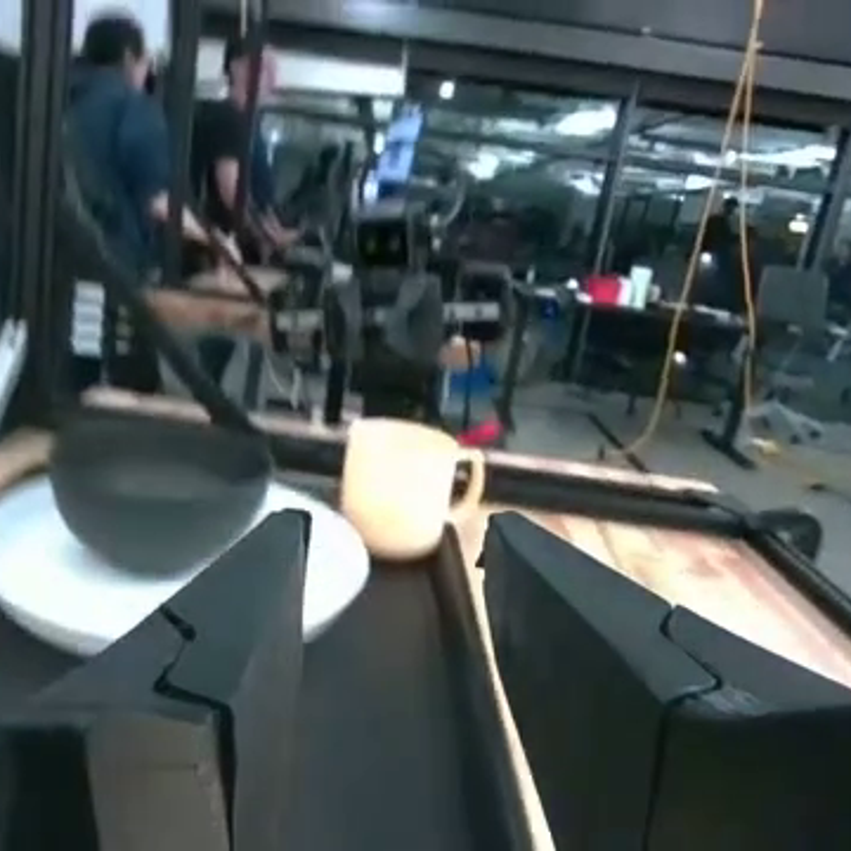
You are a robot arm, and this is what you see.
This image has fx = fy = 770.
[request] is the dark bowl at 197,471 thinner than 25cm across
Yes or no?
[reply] yes
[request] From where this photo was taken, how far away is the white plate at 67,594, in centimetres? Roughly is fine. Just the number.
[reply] 47
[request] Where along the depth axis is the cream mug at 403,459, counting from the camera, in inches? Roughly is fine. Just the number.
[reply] 23
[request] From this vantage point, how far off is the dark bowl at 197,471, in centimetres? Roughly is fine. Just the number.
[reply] 57
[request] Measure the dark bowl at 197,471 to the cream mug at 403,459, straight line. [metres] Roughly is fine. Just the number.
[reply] 0.15
